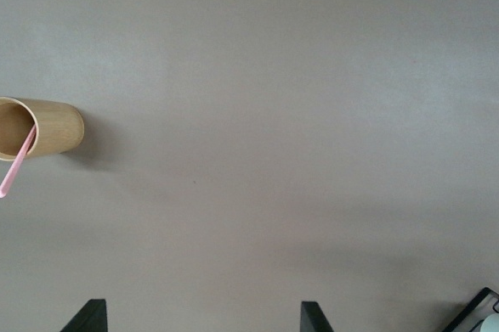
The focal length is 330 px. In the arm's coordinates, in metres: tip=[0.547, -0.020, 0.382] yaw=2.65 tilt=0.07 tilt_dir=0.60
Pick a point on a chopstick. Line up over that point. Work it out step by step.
Chopstick: at (16, 164)
Spot straight below the gripper: (227, 184)
Offset right in the image ~ -0.244 m
Offset up in the image ~ 0.052 m
Image right, in the arm's axes = (cos(yaw), sin(yaw)) = (cos(2.65), sin(2.65)) = (-0.882, 0.472)
Image up, in the arm's axes = (-sin(yaw), cos(yaw)) = (-0.472, -0.882)
Move = offset right * image right + offset up * image up = -0.244 * (-0.882, 0.472) + 0.052 * (-0.472, -0.882) = (0.191, -0.161) m
Target = tip + move = (0.547, -0.020) + (0.191, -0.161) = (0.738, -0.181) m
Distance to move = sqrt(0.191**2 + (-0.161)**2) = 0.250 m
Lined up before the move (within 0.02 m)? 0.250 >= 0.02, so no
